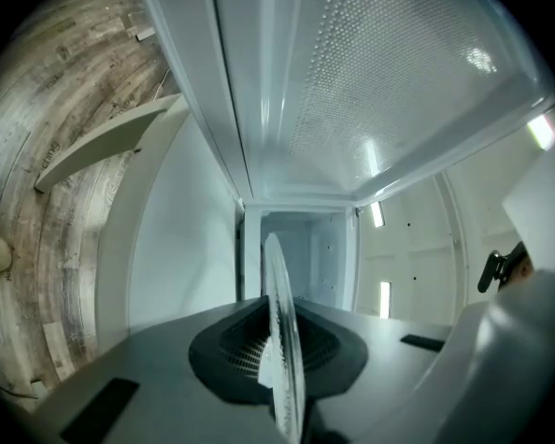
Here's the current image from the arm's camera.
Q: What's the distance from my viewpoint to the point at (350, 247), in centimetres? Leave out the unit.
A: 26.8
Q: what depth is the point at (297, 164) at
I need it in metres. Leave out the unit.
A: 0.146
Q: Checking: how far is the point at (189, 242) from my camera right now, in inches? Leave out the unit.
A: 4.5
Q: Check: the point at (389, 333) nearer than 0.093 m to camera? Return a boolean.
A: True
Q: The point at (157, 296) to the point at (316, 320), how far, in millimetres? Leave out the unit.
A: 105
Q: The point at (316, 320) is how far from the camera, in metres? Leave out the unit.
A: 0.068
